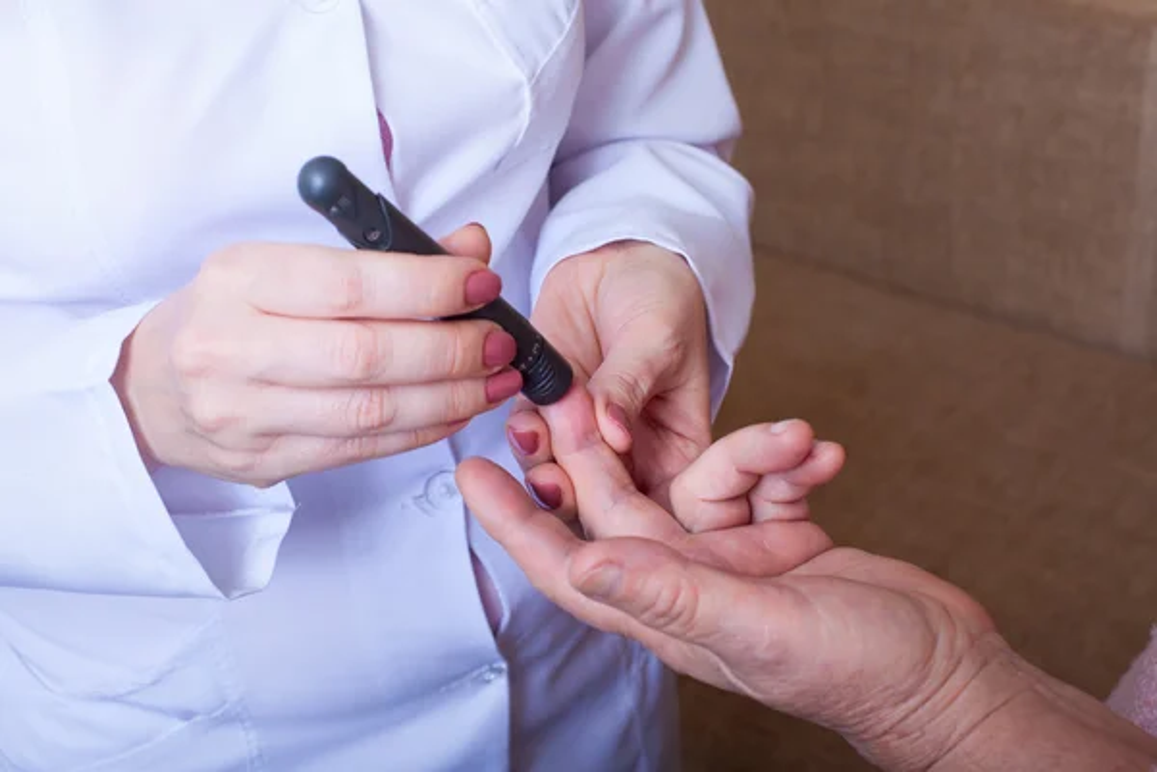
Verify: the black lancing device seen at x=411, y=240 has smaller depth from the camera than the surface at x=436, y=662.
Yep.

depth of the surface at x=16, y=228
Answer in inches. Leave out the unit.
27.9

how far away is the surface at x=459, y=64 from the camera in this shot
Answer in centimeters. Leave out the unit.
75.7

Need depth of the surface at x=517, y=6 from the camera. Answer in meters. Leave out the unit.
0.773

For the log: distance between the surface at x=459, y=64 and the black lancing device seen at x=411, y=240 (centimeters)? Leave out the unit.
12.3

